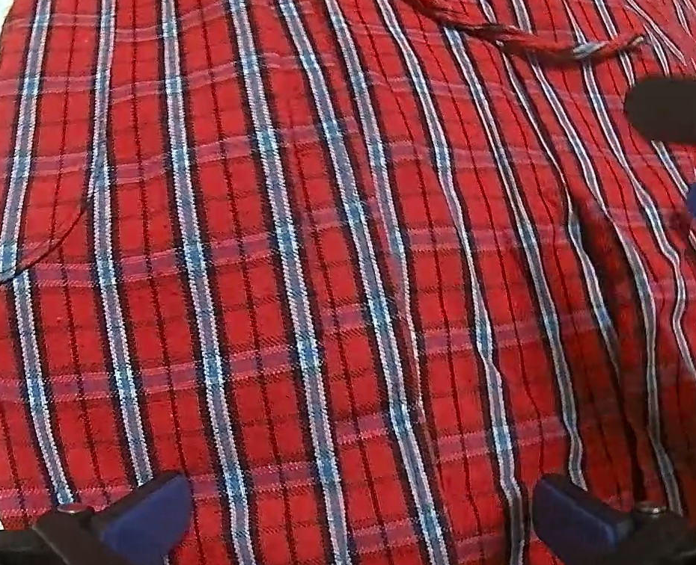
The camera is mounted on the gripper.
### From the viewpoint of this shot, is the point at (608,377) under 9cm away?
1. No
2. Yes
1.

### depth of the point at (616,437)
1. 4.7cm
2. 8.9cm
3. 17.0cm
3.

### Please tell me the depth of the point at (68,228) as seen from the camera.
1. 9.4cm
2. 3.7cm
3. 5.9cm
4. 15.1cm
4.

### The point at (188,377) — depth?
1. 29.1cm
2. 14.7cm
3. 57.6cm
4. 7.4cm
2.

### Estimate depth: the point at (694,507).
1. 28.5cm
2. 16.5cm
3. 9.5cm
2.

